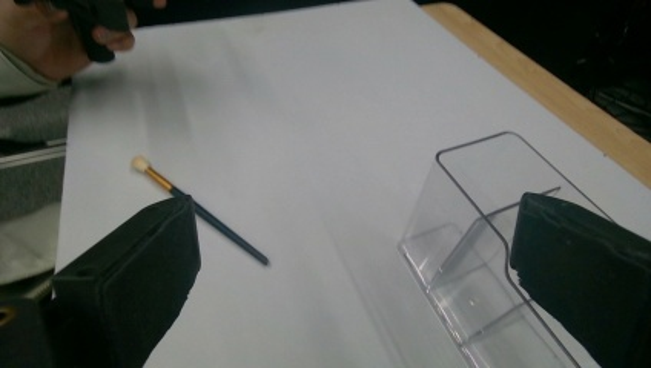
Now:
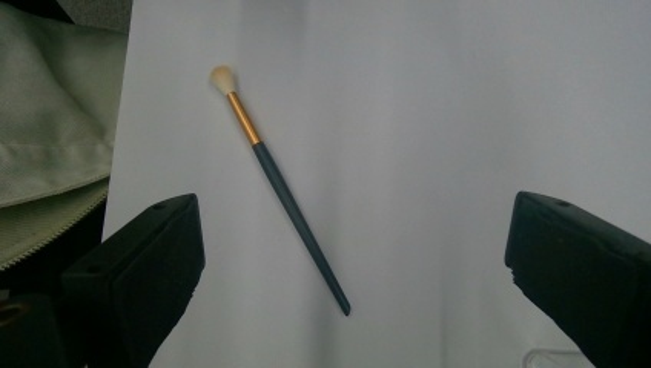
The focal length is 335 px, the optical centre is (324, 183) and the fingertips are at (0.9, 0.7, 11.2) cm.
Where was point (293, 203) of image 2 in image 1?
[210, 215]
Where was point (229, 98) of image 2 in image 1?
[147, 172]
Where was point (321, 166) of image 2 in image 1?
[223, 190]
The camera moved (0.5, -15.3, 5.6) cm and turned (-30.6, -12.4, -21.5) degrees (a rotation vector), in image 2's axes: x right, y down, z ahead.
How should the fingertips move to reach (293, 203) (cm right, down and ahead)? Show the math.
Same point in image 1: (210, 215)
Lens distortion: small
With the camera's turn undone = (210, 215) rotated by (30.6, 12.4, 21.5) degrees = (309, -3)
Parallax in y = -3 - 203 = -206 px
Pixels from centre = -3 - 183 = -186 px
Depth = (focal length × move down - pixels from centre × move ahead) / parallax = (335 × (-15.3) - (-186) × 5.6) / (-206) = (-5125.5 - (-1041.6)) / (-206) = -4083.9 / (-206) = 19.8 cm
Right of the camera = (x - centre x) × depth / focal length = (293 - 324) × 19.8 / 335 = -1.8 cm
Down from the camera = (y - centre y) × depth / focal length = (203 - 183) × 19.8 / 335 = 1.2 cm
From the fingertips = (right, down, depth) - fingertips = (-1.8, 1.2, 19.8) - (0.9, 0.7, 11.2) = (-2.7, 0.5, 8.6) cm
Would the fingertips close on that exact spot? no
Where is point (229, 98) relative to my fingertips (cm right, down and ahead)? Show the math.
Same point in image 1: (147, 172)
Lens distortion: small
With the camera's turn undone = (147, 172) rotated by (30.6, 12.4, 21.5) degrees = (257, -81)
Parallax in y = -81 - 98 = -179 px
Pixels from centre = -81 - 183 = -264 px
Depth = (focal length × move down - pixels from centre × move ahead) / parallax = (335 × (-15.3) - (-264) × 5.6) / (-179) = (-5125.5 - (-1478.4)) / (-179) = -3647.1 / (-179) = 20.4 cm
Right of the camera = (x - centre x) × depth / focal length = (229 - 324) × 20.4 / 335 = -5.8 cm
Down from the camera = (y - centre y) × depth / focal length = (98 - 183) × 20.4 / 335 = -5.2 cm
From the fingertips = (right, down, depth) - fingertips = (-5.8, -5.2, 20.4) - (0.9, 0.7, 11.2) = (-6.7, -5.9, 9.2) cm
Would the fingertips close on that exact spot? no
